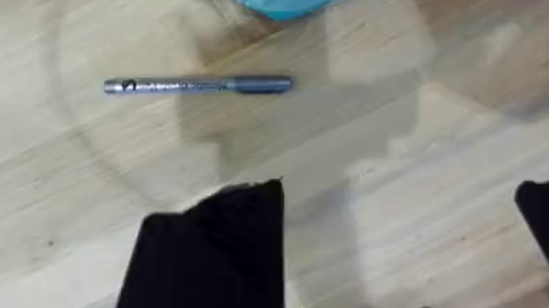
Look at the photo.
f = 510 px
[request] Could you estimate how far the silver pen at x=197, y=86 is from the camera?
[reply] Its depth is about 39.9 cm.
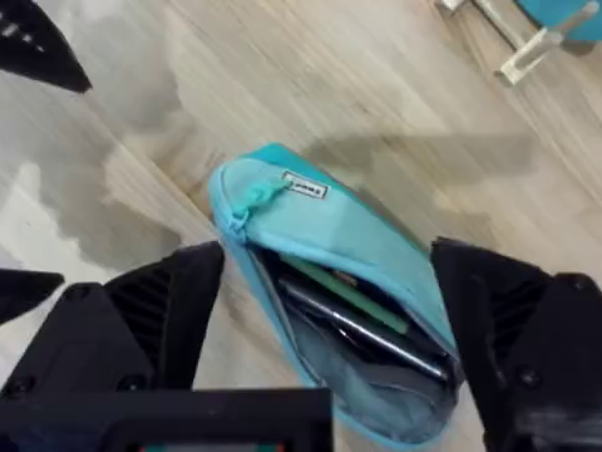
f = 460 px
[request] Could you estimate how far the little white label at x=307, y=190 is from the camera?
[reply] Its depth is about 30.8 cm.
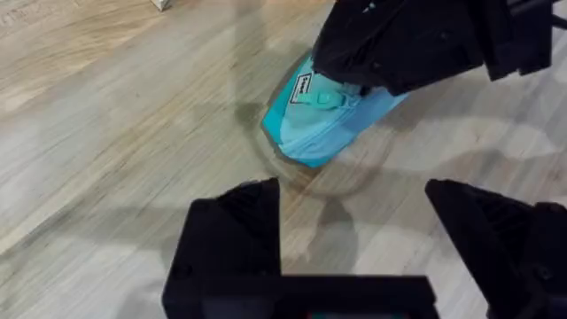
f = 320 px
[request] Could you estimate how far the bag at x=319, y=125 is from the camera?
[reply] Its depth is about 27.5 cm.
